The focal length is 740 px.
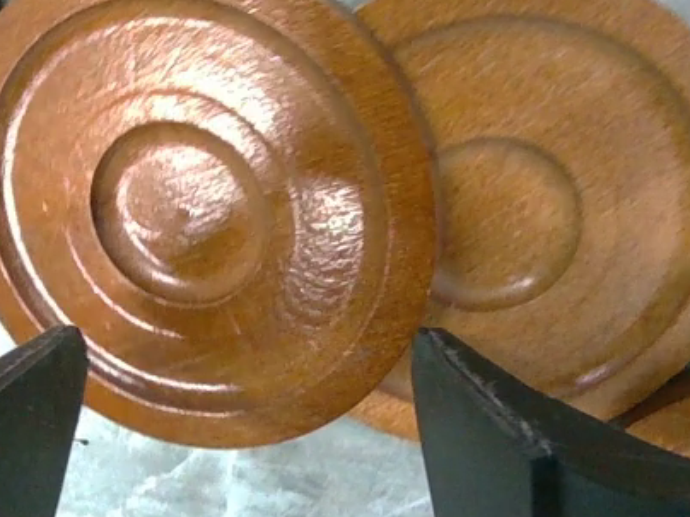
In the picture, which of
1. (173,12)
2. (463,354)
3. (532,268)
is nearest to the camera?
(463,354)

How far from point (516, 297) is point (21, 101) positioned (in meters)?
0.118

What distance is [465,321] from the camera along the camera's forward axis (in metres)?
0.173

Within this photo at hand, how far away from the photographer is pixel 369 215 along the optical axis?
0.515 feet

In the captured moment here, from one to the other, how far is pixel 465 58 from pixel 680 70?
4.1 cm

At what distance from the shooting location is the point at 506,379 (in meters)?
0.113

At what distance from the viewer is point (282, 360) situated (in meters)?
0.170

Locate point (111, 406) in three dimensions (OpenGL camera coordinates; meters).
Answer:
(-0.058, -0.037, -0.180)

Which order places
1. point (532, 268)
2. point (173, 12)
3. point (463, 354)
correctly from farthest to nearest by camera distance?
point (532, 268) → point (173, 12) → point (463, 354)

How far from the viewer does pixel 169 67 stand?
0.495 ft

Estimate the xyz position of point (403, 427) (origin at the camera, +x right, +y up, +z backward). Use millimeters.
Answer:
(14, -41, -181)

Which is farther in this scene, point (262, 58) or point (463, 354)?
point (262, 58)

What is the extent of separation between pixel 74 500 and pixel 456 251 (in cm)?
13.0

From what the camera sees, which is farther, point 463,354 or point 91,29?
point 91,29

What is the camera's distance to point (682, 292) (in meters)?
0.167

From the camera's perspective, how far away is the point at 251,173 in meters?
0.157

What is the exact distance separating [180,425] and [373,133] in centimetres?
8.5

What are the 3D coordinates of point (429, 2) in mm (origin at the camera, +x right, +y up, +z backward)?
(16, 50, -146)

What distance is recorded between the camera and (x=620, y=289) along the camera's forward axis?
0.552 feet

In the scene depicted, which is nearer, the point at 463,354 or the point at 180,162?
the point at 463,354

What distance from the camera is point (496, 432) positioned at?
0.315ft

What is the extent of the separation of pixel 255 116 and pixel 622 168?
0.077 meters

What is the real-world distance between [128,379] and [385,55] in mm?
96
